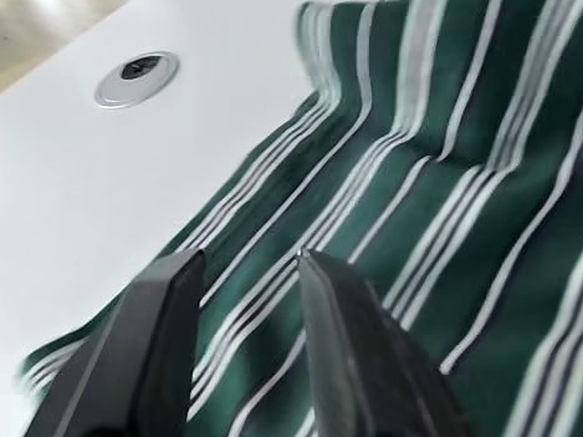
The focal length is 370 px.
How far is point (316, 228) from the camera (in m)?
0.138
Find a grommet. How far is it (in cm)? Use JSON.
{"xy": [137, 80], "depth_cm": 25.0}
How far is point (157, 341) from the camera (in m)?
0.064
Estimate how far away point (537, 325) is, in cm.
9.7
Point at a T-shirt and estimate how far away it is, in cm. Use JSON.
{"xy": [479, 146], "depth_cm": 13.5}
